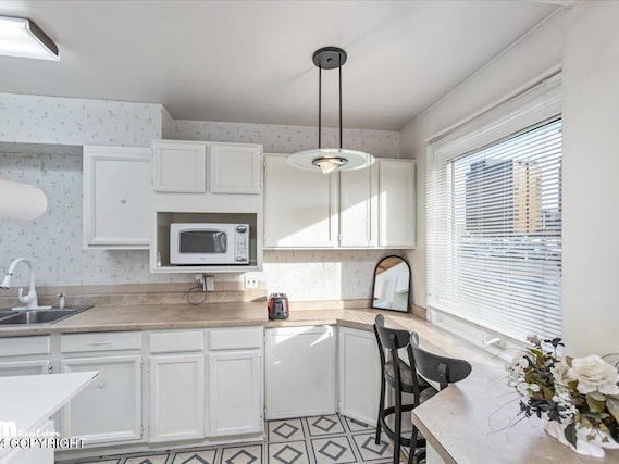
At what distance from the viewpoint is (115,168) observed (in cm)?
253

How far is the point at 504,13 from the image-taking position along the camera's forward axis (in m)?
1.56

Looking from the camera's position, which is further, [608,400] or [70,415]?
[70,415]

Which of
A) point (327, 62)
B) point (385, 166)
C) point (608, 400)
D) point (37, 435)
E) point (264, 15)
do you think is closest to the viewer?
point (608, 400)

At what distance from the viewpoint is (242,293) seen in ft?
9.72

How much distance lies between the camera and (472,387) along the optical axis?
4.67ft

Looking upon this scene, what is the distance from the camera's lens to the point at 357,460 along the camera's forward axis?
2152 mm

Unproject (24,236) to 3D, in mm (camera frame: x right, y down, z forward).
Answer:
(-2302, 35, 2681)

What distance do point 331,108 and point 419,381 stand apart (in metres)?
2.11

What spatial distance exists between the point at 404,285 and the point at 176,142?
228 centimetres

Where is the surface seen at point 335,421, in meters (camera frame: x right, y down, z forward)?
(0.21, 1.49, 2.58)

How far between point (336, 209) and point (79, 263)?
7.19ft

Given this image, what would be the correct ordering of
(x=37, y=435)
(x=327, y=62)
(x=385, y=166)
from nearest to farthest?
1. (x=37, y=435)
2. (x=327, y=62)
3. (x=385, y=166)

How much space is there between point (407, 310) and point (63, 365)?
2614 millimetres

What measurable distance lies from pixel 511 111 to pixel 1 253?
378 cm

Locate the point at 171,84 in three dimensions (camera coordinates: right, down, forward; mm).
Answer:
(-974, -1043, 2326)

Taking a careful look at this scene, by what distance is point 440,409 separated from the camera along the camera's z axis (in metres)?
1.23

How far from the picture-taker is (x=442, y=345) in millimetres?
2073

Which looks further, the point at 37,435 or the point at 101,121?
the point at 101,121

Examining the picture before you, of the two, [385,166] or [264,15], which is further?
[385,166]

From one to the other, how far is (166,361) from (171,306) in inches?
23.5

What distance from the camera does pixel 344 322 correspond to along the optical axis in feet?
8.54

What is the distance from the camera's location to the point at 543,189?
1.62 metres
